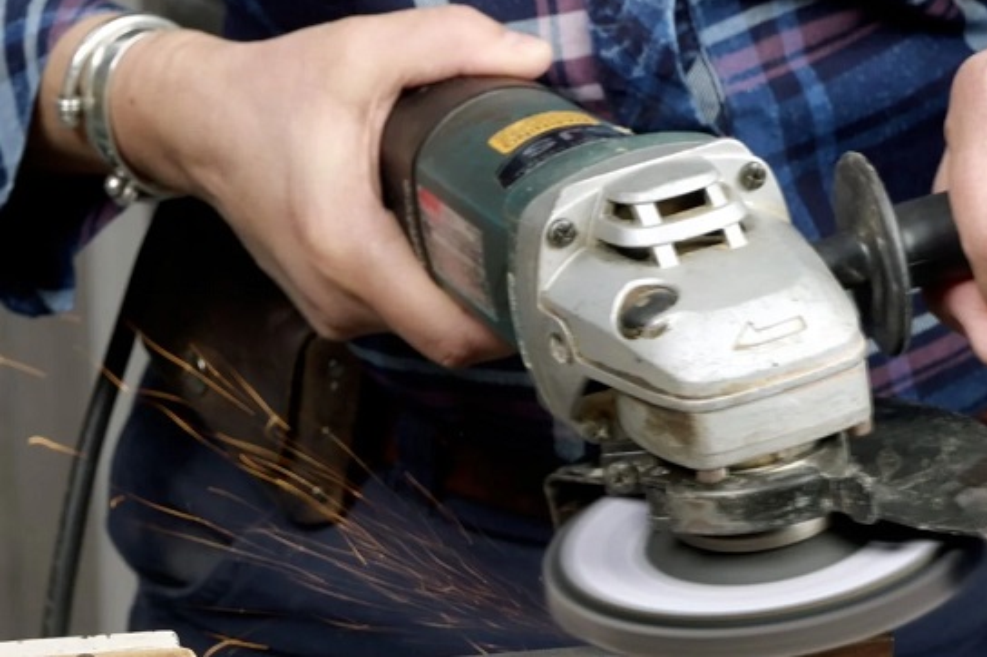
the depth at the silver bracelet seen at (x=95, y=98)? approximately 36.5 in
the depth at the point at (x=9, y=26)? approximately 36.9 in
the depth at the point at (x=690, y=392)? approximately 28.6 in
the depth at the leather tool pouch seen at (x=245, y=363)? approximately 38.4 in
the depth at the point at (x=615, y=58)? approximately 35.0 in
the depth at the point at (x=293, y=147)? approximately 33.8 in
